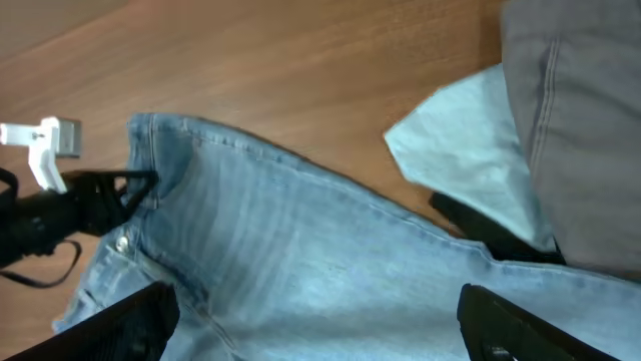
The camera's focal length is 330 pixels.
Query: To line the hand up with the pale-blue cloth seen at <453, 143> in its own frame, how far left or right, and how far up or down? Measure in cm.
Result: 13.0 right, then 2.8 down
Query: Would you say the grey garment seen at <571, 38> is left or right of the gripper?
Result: right
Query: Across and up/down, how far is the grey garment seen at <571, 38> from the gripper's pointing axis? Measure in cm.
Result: 20.6 right, then 6.7 up
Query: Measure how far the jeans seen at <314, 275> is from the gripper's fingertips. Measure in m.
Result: 0.274
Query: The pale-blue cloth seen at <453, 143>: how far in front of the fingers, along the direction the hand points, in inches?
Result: 9.0
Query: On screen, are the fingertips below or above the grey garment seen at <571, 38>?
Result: below
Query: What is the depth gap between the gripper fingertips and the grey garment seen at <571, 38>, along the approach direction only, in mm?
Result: 217
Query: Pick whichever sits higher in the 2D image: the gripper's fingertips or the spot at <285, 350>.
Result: the gripper's fingertips
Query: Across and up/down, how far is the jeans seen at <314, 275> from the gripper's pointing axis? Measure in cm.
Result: 0.4 left, then 17.4 down
